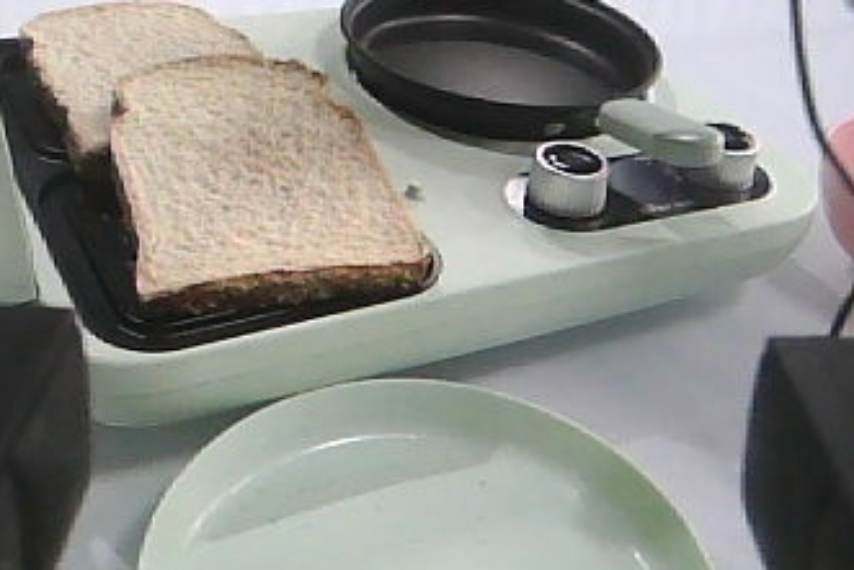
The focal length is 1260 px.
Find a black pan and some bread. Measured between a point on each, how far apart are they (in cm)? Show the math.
Black pan: at (486, 55), depth: about 67.1 cm
Bread: at (261, 202), depth: about 47.7 cm
Offset across the image: about 11.3 cm
Depth offset = 67.1 - 47.7 = 19.4 cm
Total distance = sqrt(offset across the image^2 + depth offset^2) = sqrt(11.3^2 + 19.4^2) = 22.5 cm
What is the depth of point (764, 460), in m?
0.106
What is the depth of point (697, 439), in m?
0.503
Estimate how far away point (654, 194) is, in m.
0.547
